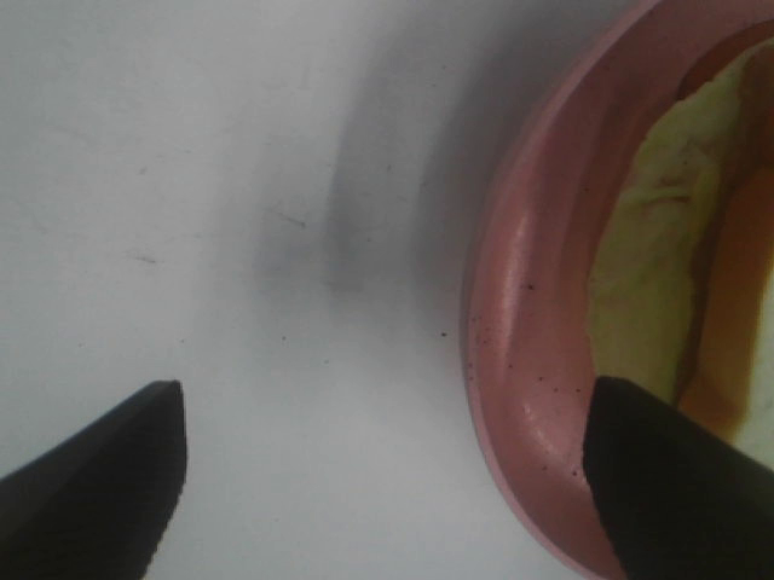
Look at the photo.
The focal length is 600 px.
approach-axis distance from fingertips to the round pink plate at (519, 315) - 7.5 cm
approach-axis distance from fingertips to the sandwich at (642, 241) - 6.0 cm
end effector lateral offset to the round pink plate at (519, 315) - right by 4.4 cm
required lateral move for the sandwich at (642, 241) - right
